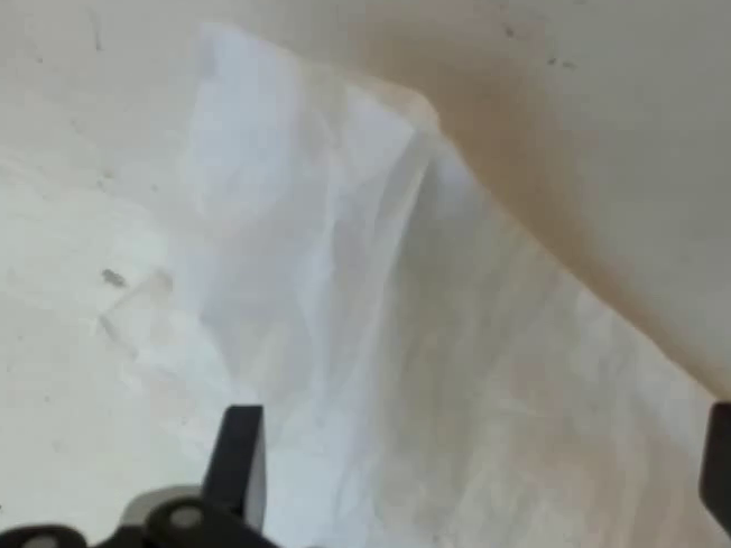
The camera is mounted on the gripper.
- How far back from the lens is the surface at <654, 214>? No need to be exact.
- 8 inches.
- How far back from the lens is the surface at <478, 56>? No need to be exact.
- 7 inches.
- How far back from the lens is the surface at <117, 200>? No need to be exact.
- 7 inches.
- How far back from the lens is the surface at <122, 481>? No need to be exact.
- 8 inches.
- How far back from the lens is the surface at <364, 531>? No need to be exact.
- 8 inches.
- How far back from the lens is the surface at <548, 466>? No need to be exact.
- 8 inches.
